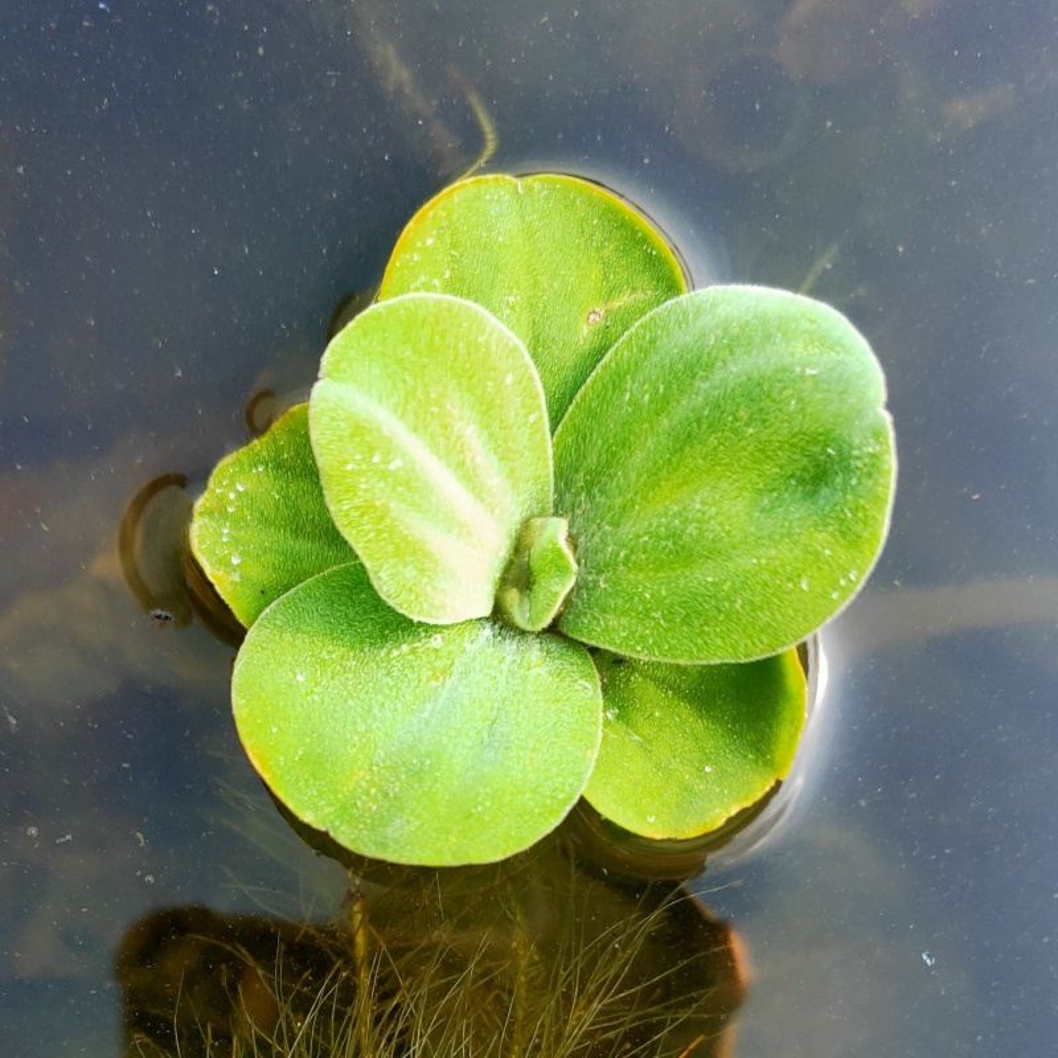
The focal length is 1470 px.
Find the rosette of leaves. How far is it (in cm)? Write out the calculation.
Location: (546, 534)
Endpoints: (282, 799), (800, 296)
Size in the image = √((800 - 282)² + (799 - 296)²) = 722 px
Real size ≈ 7.1 cm
Depth = focal length × real size / size in the image = 1470 × 7.1 / 722 = 14.5 cm
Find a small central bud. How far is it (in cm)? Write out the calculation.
Location: (537, 574)
Endpoints: (521, 627), (554, 519)
Size in the image = √((554 - 521)² + (627 - 519)²) = 113 px
Real size ≈ 1.1 cm
Depth = focal length × real size / size in the image = 1470 × 1.1 / 113 = 14.3 cm
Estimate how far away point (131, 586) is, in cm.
17.3
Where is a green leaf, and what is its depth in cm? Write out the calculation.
Location: (724, 478)
Endpoints: (639, 657), (808, 300)
Size in the image = √((808 - 639)² + (657 - 300)²) = 395 px
Real size ≈ 3.7 cm
Depth = focal length × real size / size in the image = 1470 × 3.7 / 395 = 13.8 cm
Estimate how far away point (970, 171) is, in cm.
17.6
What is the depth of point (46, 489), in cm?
17.3
